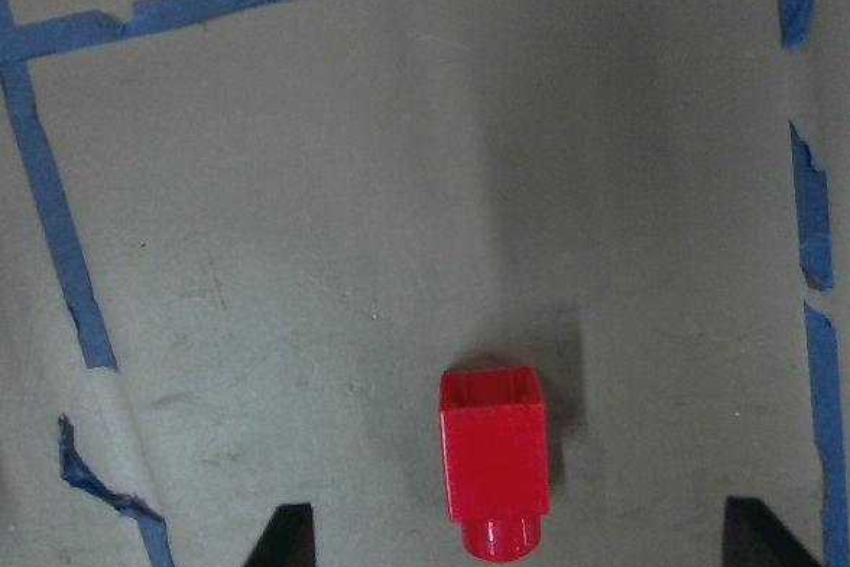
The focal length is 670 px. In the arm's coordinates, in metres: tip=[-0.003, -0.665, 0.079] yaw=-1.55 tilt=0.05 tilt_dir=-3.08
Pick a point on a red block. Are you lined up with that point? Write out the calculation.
Red block: at (493, 411)
Where the gripper would land: (505, 446)
Error right in the image ≈ -0.004 m
Error up in the image ≈ 0.011 m
Image right, in the arm's axes = (cos(yaw), sin(yaw)) = (cos(-1.55), sin(-1.55)) = (0.021, -1.000)
Image up, in the arm's axes = (-sin(yaw), cos(yaw)) = (1.000, 0.021)
Move = error right · image right + error up · image up = -0.004 · (0.021, -1.000) + 0.011 · (1.000, 0.021) = (0.011, 0.004) m
New position = tip + move = (-0.003, -0.665) + (0.011, 0.004) = (0.008, -0.661) m
Distance to move = √(0.011² + 0.004²) = 0.012 m
Lined up (within 0.02 m)? 0.012 < 0.02, so yes
